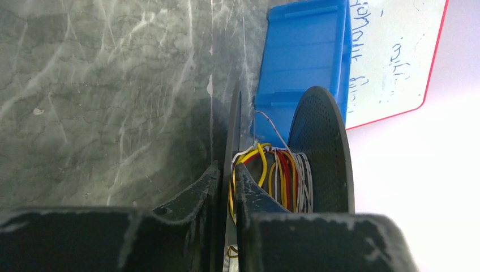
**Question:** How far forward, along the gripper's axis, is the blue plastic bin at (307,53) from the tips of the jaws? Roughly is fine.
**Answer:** 21 cm.

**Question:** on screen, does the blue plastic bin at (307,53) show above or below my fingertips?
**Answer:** Above.

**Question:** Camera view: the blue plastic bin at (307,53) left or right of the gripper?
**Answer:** Right.

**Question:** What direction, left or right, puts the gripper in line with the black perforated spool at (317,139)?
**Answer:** Right.

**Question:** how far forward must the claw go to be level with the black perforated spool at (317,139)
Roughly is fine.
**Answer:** 3 cm.

